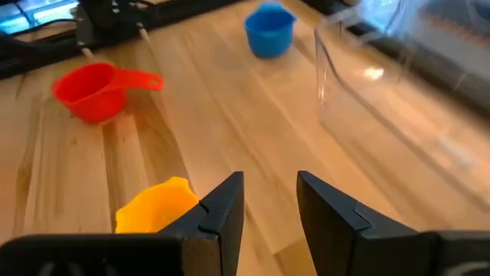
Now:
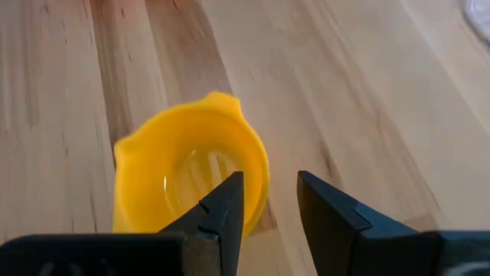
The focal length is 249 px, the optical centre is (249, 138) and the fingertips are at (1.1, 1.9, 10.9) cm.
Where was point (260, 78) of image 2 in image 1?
[206, 168]
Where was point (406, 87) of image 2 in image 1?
[291, 163]
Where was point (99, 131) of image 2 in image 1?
[104, 215]
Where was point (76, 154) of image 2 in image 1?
[86, 229]
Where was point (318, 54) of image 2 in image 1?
[241, 150]
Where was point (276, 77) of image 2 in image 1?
[216, 166]
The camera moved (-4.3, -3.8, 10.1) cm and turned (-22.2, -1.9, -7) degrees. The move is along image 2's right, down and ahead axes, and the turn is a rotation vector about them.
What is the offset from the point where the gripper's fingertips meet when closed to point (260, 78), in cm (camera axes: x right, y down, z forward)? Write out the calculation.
In image 1: (206, 168)
Lens distortion: small
With the camera's turn undone = (206, 168) rotated by (22.2, 1.9, 7) degrees = (216, 65)
Disparity in x = 216 - 260 = -44 px
Pixels from centre = 216 - 249 = -33 px
Depth = (focal length * move right - pixels from centre * move ahead) / disparity = (249 * (-4.3) - (-33) * 10.1) / (-44) = (-1070.7 - (-333.3)) / (-44) = -737.4 / (-44) = 16.8 cm
Right of the camera = (x - centre x) * depth / focal length = (260 - 249) * 16.8 / 249 = 0.7 cm
Down from the camera = (y - centre y) * depth / focal length = (78 - 138) * 16.8 / 249 = -4.0 cm
Offset = (right, down, depth) - fingertips = (0.7, -4.0, 16.8) - (1.1, 1.9, 10.9) = (-0.4, -5.9, 5.9) cm
Between the fingers? no
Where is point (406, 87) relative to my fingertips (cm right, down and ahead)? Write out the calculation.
In image 1: (291, 163)
Lens distortion: small
With the camera's turn undone = (291, 163) rotated by (22.2, 1.9, 7) degrees = (304, 70)
Disparity in x = 304 - 406 = -102 px
Pixels from centre = 304 - 249 = 55 px
Depth = (focal length * move right - pixels from centre * move ahead) / disparity = (249 * (-4.3) - 55 * 10.1) / (-102) = (-1070.7 - 555.5) / (-102) = -1626.2 / (-102) = 15.9 cm
Right of the camera = (x - centre x) * depth / focal length = (406 - 249) * 15.9 / 249 = 10.0 cm
Down from the camera = (y - centre y) * depth / focal length = (87 - 138) * 15.9 / 249 = -3.3 cm
Offset = (right, down, depth) - fingertips = (10.0, -3.3, 15.9) - (1.1, 1.9, 10.9) = (8.9, -5.2, 5.0) cm
Between the fingers? no
